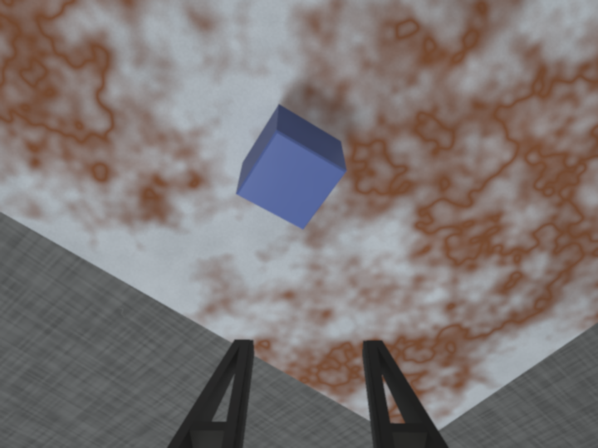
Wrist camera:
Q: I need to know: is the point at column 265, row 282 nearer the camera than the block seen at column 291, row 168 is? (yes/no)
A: No.
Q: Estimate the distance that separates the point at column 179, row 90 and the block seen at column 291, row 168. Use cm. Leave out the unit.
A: 5.8
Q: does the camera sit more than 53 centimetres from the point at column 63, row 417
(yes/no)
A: No.
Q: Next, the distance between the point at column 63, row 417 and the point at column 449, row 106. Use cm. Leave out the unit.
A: 28.1
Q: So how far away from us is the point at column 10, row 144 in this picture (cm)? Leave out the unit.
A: 21.8
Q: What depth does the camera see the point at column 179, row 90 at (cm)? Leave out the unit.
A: 20.7
